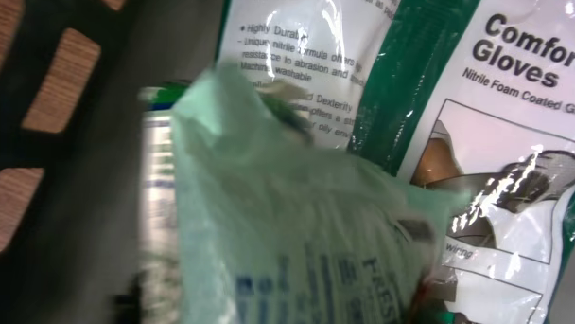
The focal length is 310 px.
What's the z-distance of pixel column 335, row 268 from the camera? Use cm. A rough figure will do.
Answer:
roughly 6 cm
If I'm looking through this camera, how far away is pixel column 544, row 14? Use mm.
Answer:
roughly 88 mm
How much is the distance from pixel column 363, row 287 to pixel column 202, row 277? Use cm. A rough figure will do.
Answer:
roughly 3 cm
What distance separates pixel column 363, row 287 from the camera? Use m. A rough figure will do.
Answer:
roughly 0.06 m
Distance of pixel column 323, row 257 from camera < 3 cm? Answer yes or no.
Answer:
no
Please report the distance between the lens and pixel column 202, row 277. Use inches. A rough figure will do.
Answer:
roughly 2 in
